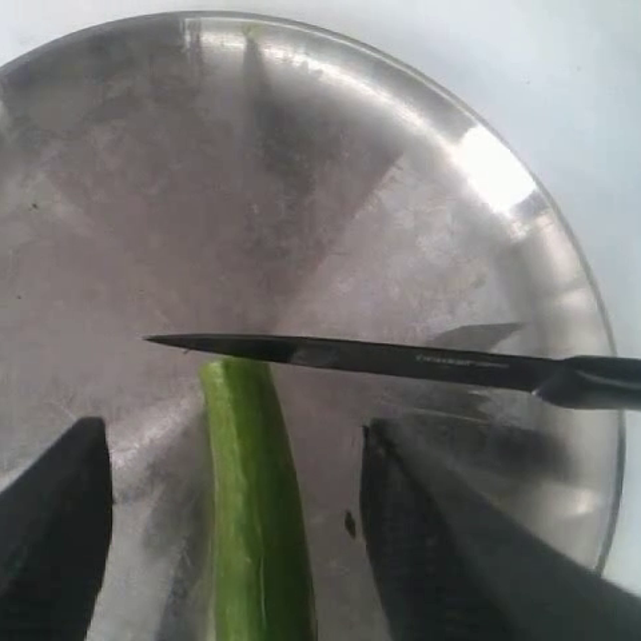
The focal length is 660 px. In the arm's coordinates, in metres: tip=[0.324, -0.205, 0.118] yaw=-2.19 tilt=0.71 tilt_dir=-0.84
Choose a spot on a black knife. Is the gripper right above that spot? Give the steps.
Black knife: at (604, 387)
Spot straight below the gripper: (177, 488)
Offset right in the picture ≈ 0.108 m
Offset up in the picture ≈ 0.024 m
Picture right, in the arm's axes = (cos(yaw), sin(yaw)) = (cos(-2.19), sin(-2.19)) = (-0.580, -0.814)
Picture up, in the arm's axes = (-sin(yaw), cos(yaw)) = (0.814, -0.580)
Move = offset right × picture right + offset up × picture up = 0.108 × (-0.580, -0.814) + 0.024 × (0.814, -0.580) = (-0.043, -0.102) m
Target = tip + move = (0.324, -0.205) + (-0.043, -0.102) = (0.281, -0.307) m
Distance to move = √((-0.043)² + (-0.102)²) = 0.111 m
Lined up (within 0.02 m)? 0.111 ≥ 0.02, so no
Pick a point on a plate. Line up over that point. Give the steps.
Plate: at (171, 172)
Spot straight below the gripper: (177, 488)
Offset right in the picture ≈ -0.006 m
Offset up in the picture ≈ 0.110 m
Picture right, in the arm's axes = (cos(yaw), sin(yaw)) = (cos(-2.19), sin(-2.19)) = (-0.580, -0.814)
Picture up, in the arm's axes = (-sin(yaw), cos(yaw)) = (0.814, -0.580)
Move = offset right × picture right + offset up × picture up = -0.006 × (-0.580, -0.814) + 0.110 × (0.814, -0.580) = (0.093, -0.059) m
Target = tip + move = (0.324, -0.205) + (0.093, -0.059) = (0.417, -0.264) m
Distance to move = √(0.093² + (-0.059)²) = 0.110 m
Already lined up (within 0.02 m)? 0.110 ≥ 0.02, so no
